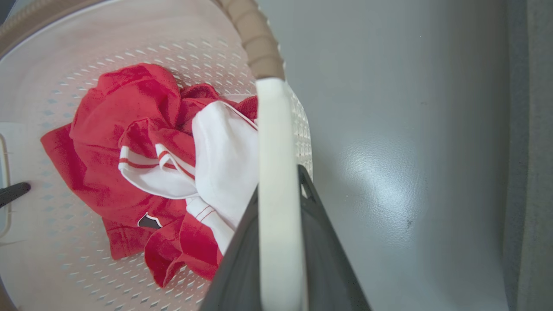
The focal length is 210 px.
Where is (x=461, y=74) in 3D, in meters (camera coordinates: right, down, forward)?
(0.158, -0.069, 0.175)

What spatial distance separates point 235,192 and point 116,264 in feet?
0.568

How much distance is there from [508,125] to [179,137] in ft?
0.846

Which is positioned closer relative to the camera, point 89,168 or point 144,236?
point 89,168

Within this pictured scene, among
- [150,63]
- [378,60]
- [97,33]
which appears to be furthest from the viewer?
[378,60]

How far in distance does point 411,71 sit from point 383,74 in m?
0.023

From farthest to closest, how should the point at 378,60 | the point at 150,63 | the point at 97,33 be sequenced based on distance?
the point at 378,60, the point at 150,63, the point at 97,33

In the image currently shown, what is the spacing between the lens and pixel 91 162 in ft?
0.611

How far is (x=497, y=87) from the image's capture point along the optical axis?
0.544ft

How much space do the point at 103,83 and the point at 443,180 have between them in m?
0.303

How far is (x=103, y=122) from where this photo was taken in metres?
0.166

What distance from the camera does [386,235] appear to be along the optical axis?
187 mm

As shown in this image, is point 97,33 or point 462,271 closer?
point 97,33

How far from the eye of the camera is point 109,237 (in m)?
0.221

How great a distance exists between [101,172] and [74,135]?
0.128ft

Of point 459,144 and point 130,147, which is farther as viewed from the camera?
point 459,144

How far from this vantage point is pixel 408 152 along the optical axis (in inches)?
7.27

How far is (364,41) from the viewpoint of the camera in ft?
0.662

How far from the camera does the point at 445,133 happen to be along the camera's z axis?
0.177 metres

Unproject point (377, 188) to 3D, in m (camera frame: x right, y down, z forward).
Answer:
(0.090, 0.030, 0.188)

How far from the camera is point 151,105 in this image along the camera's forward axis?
6.19 inches

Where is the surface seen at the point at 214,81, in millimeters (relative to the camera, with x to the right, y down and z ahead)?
(-55, -64, 184)

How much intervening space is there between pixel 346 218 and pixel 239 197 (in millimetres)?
106
